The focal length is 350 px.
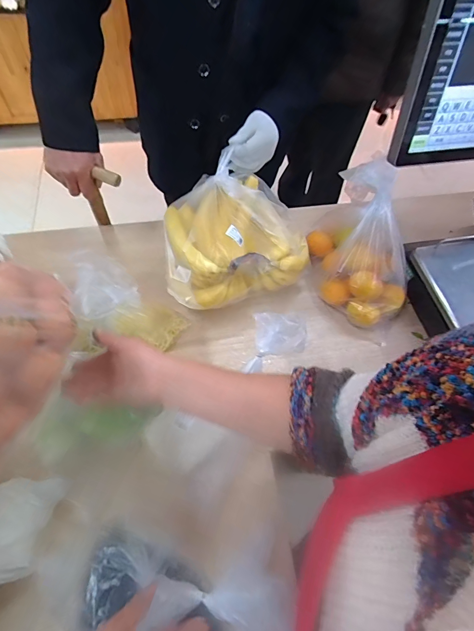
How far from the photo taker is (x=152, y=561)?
0.482 metres

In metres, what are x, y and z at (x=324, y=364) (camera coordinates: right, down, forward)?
(0.184, 0.104, 0.729)

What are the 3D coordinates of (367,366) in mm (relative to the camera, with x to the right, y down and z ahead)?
(272, 106, 725)

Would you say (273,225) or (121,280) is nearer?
(121,280)

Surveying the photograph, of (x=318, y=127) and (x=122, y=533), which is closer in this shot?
(x=122, y=533)

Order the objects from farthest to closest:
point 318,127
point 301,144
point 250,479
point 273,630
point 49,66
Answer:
point 301,144 > point 318,127 > point 49,66 > point 250,479 > point 273,630

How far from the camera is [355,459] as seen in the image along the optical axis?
312 millimetres

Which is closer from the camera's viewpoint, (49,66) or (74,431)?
(74,431)

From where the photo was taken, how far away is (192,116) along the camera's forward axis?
0.825m

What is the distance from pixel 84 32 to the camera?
658 mm

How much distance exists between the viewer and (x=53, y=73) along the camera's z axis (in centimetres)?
63.5

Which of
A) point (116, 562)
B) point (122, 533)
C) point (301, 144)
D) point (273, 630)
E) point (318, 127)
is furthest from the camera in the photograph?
point (301, 144)

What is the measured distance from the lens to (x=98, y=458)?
55.8 centimetres

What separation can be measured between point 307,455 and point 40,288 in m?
0.351

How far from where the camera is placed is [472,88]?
1.832 feet

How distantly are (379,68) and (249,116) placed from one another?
73.2 cm

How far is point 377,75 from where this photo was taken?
3.845 feet

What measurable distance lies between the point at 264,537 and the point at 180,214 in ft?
1.929

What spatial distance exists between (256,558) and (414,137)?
711 mm

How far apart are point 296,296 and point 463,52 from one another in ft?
1.668

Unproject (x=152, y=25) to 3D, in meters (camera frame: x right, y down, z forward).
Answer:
(-0.164, -0.564, 0.673)

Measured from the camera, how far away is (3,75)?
6.602 feet

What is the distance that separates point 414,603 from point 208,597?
1.131ft
